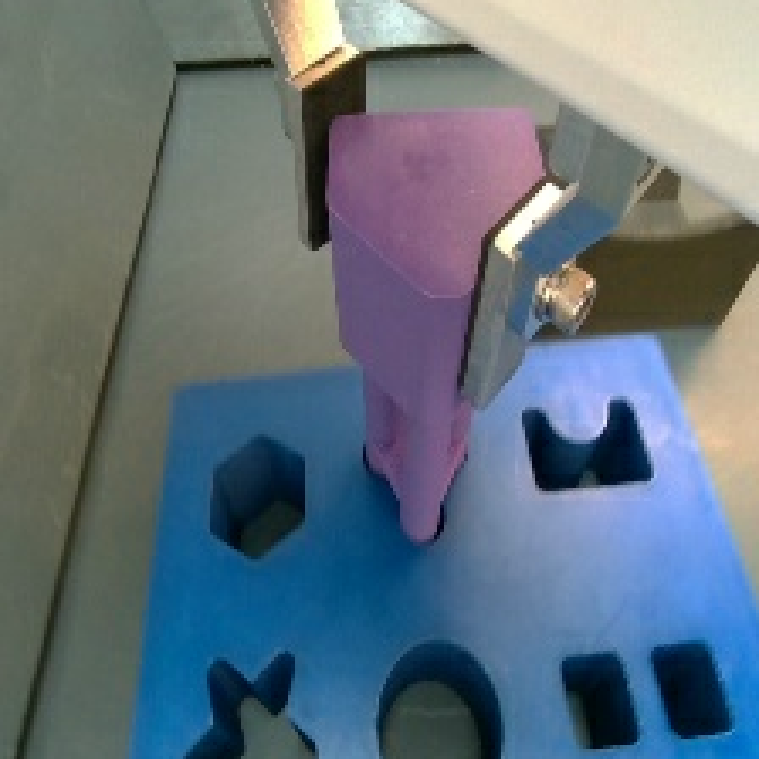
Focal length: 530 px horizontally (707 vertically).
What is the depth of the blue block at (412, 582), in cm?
20.2
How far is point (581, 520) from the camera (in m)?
0.212
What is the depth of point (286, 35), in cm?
12.8
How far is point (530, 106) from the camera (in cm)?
41.3
